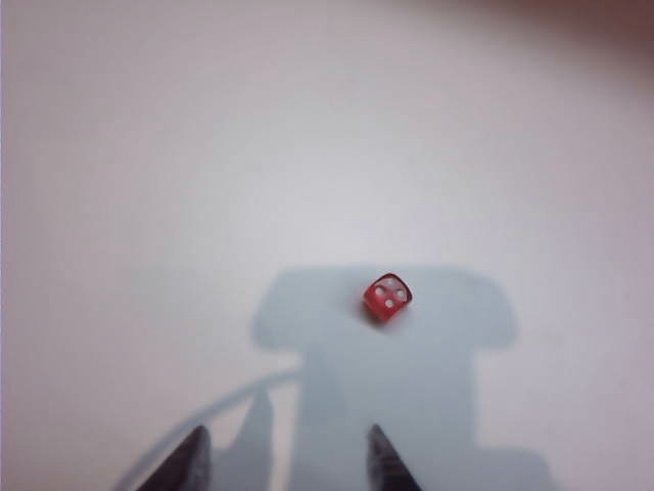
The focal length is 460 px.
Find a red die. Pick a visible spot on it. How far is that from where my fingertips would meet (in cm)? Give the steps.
Where the fingertips would meet: pixel (289, 425), depth ~ 9.6 cm
Red die: pixel (386, 296), depth ~ 14.8 cm
Ahead = object depth - fingertip depth = 14.8 - 9.6 = 5.2 cm
Right of the fingertips ~ 2.6 cm
Down from the fingertips ~ -2.1 cm
Total distance = sqrt(ahead**2 + right**2 + down**2) = sqrt(5.2**2 + 2.6**2 + (-2.1)**2) = 6.2 cm
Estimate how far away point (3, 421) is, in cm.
14.5
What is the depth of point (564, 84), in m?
0.20
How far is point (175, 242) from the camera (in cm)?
16.8
